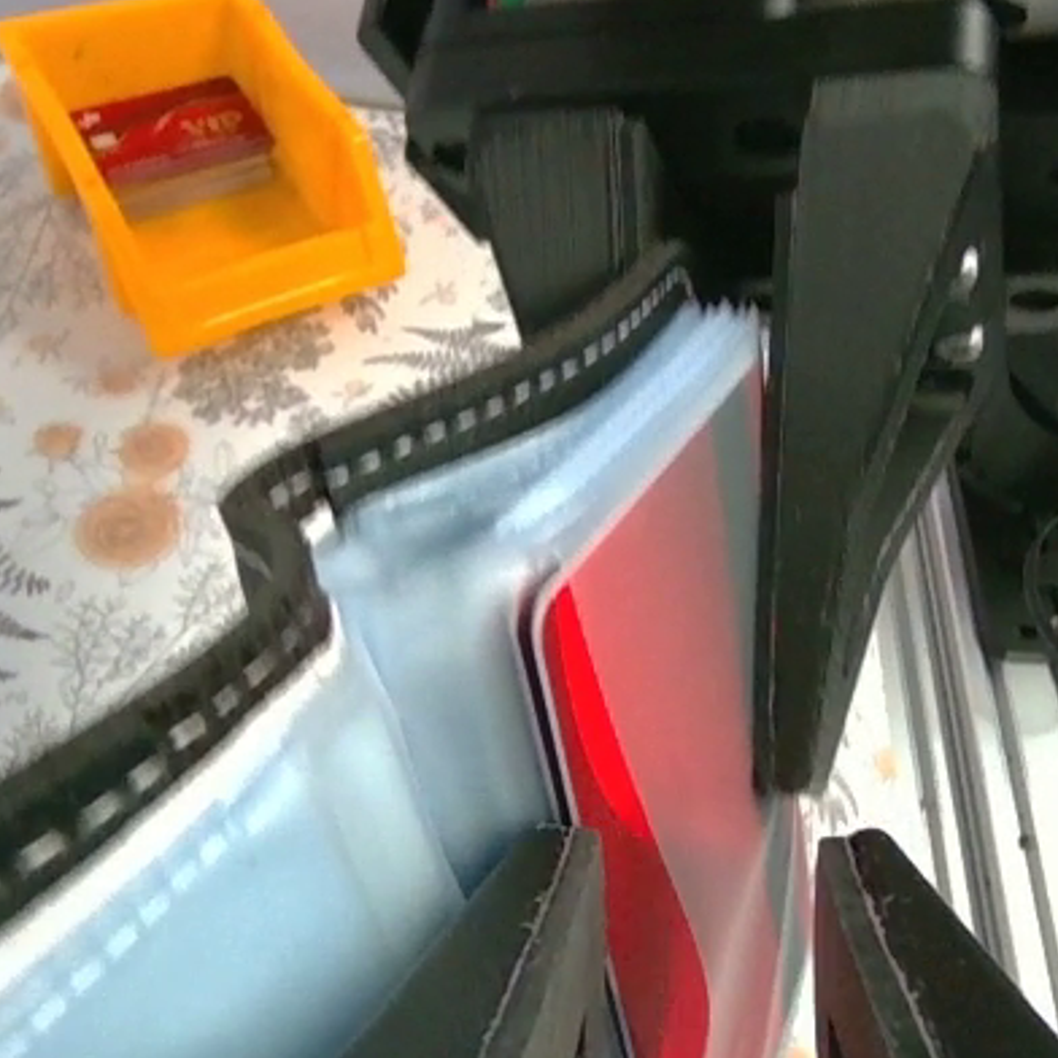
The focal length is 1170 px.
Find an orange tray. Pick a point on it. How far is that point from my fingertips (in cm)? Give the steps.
Where the fingertips would meet: pixel (712, 894), depth ~ 9.5 cm
Orange tray: pixel (317, 244), depth ~ 53.3 cm
Forward = object depth - fingertip depth = 53.3 - 9.5 = 43.8 cm
Right of the fingertips ~ -17.2 cm
Down from the fingertips ~ -13.8 cm
Straight-line distance = sqrt(forward**2 + right**2 + down**2) = sqrt(43.8**2 + (-17.2)**2 + (-13.8)**2) = 49.0 cm
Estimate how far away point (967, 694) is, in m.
0.497
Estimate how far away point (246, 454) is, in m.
0.508
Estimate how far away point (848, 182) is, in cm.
12.6
